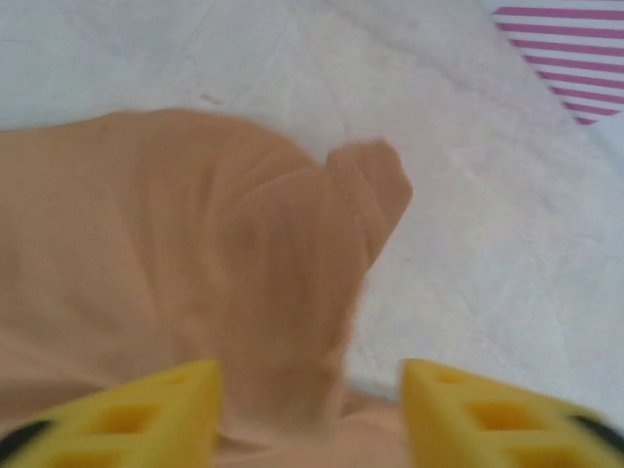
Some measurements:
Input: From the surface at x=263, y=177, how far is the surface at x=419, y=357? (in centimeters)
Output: 10.8 centimetres
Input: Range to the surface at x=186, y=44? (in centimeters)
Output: 16.3 centimetres
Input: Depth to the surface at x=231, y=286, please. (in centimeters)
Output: 15.5 centimetres
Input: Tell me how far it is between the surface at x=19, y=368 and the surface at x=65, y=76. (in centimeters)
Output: 11.0 centimetres
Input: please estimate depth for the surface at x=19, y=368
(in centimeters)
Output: 13.2 centimetres
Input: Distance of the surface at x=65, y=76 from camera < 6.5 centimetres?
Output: no
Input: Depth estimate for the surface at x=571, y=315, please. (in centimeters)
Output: 20.6 centimetres
